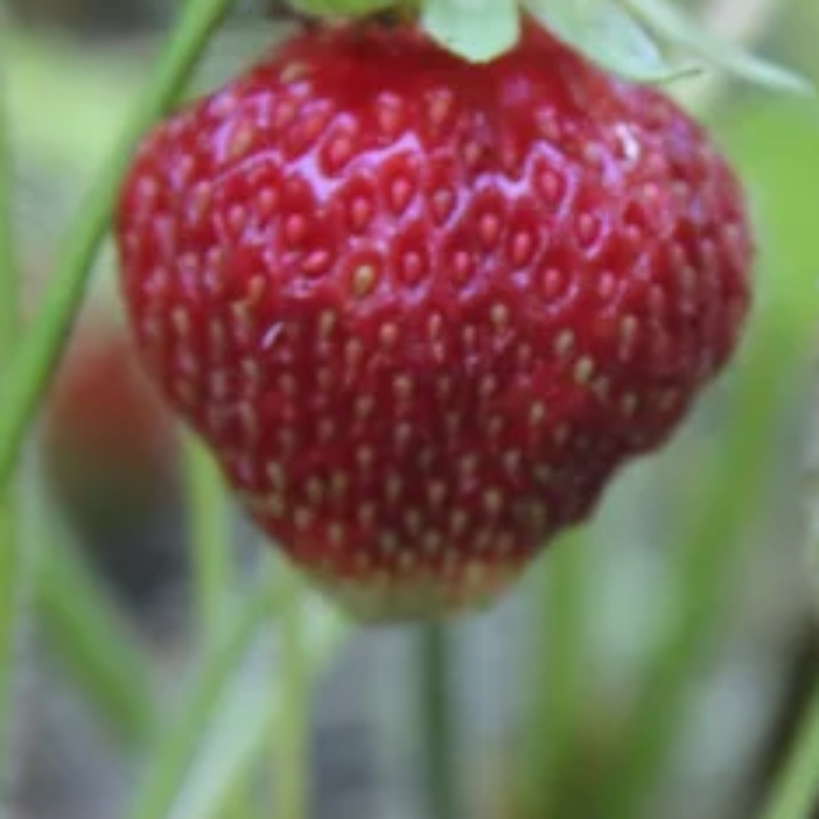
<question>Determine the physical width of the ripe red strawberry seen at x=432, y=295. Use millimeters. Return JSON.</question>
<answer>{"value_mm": 29}</answer>
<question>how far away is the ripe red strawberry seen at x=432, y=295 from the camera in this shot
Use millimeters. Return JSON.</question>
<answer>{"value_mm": 219}</answer>
